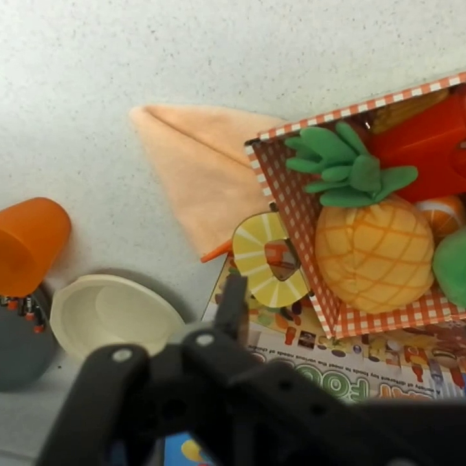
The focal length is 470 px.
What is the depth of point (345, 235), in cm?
33.0
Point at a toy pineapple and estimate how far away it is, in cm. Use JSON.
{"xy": [374, 240], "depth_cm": 32.4}
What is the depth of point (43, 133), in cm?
44.3
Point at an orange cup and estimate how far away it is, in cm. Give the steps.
Pixel: (9, 244)
Edges: (1, 210), (36, 288)
Apparent size = √((36 - 1)² + (288 - 210)²) = 85 px
Actual size ≈ 7.9 cm
Depth = focal length · actual size / apparent size = 470 · 7.9 / 85 = 43.7 cm
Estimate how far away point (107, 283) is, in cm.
49.1
